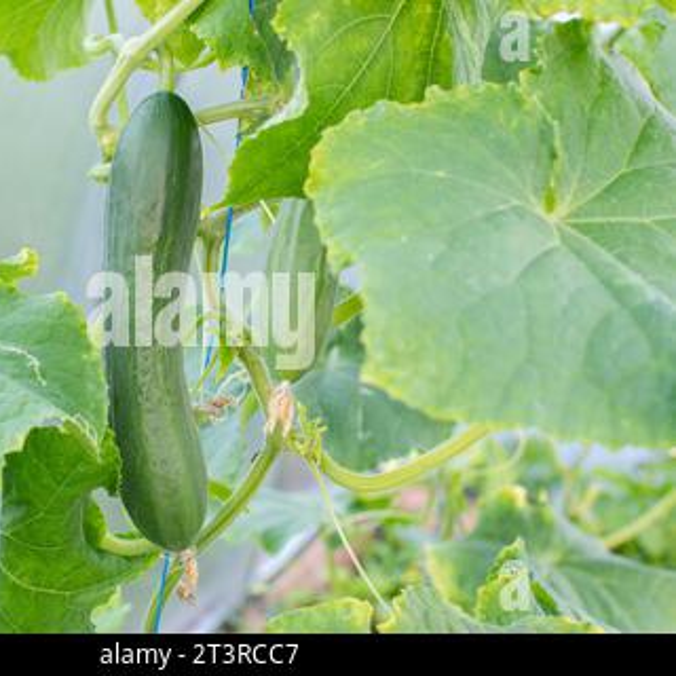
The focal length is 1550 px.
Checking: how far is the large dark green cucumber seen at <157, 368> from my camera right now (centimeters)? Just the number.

66.9

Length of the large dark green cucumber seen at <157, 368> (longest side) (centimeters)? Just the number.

19.3

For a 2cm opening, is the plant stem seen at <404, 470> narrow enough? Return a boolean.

True

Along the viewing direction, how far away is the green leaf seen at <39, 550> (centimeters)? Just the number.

66.4

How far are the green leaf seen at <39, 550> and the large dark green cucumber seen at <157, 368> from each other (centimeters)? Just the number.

9.3

